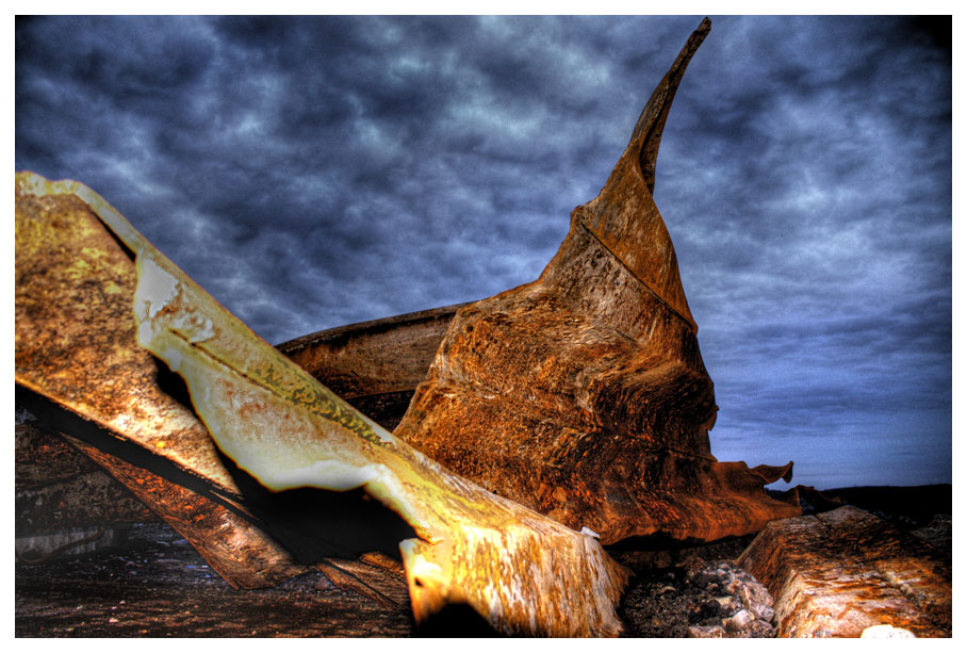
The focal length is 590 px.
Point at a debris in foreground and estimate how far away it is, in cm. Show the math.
Pixel: (298, 429)
Opposite edges: (17, 238), (613, 634)
Size in the image = sqrt((613 - 17)**2 + (634 - 238)**2) = 716 px
True size ~ 220.0 cm
Distance from the camera = focal length * true size / size in the image = 590 * 220.0 / 716 = 181.3 cm
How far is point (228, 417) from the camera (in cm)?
175.1
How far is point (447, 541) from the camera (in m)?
1.792
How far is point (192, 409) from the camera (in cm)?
172.8
